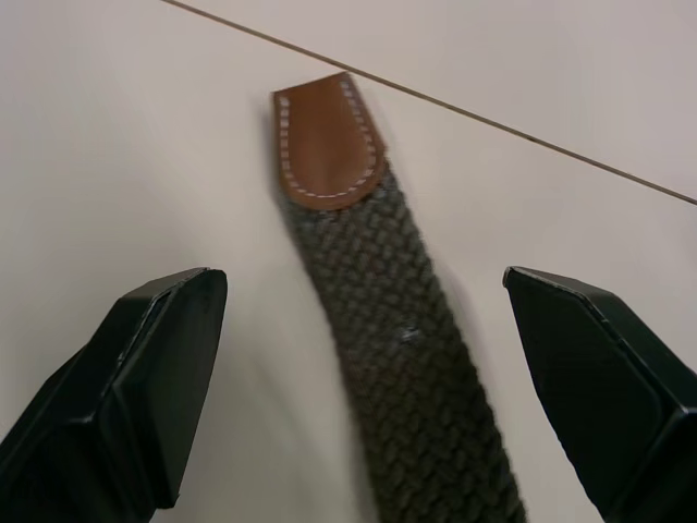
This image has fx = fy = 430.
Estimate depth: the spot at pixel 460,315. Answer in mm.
Close to 110 millimeters.
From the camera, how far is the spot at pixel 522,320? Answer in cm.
The depth is 9.2 centimeters.
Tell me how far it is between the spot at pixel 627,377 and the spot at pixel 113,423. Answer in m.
Roughly 0.072 meters in a straight line.
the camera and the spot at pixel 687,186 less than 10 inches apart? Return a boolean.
true
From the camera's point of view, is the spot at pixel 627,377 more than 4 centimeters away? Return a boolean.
true
